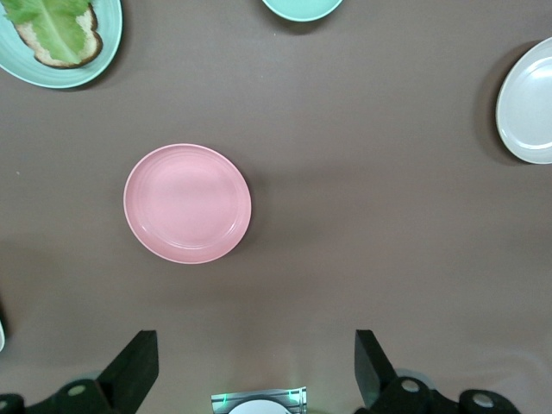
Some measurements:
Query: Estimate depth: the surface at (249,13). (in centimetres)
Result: About 47.4 centimeters.
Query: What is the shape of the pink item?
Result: Round
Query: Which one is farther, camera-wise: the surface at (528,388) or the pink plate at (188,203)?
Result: The surface at (528,388).
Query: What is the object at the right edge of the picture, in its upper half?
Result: A white dish
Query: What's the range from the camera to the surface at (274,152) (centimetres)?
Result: Roughly 53.6 centimeters.
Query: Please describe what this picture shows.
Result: The picture shows a grayish-brown surface holding a pink plate, a white dish, and a green plate with lettuce on bread, with black gripper parts visible along the bottom edge.
